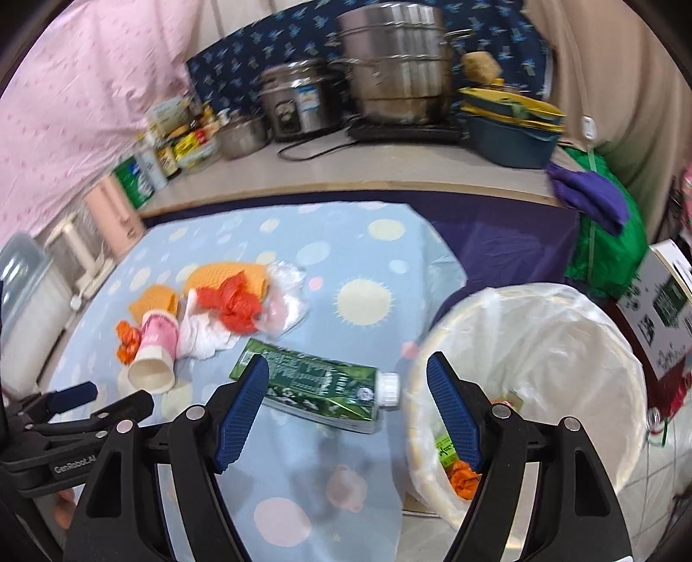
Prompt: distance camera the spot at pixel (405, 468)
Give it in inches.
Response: 6.9 in

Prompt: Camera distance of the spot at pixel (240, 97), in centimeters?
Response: 86.5 cm

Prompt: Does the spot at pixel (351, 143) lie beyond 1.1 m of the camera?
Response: no

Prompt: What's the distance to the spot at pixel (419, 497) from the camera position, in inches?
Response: 5.9 in

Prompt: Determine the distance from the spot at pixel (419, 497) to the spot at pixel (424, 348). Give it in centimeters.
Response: 12.6 cm

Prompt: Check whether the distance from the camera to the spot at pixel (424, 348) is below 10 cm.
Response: no

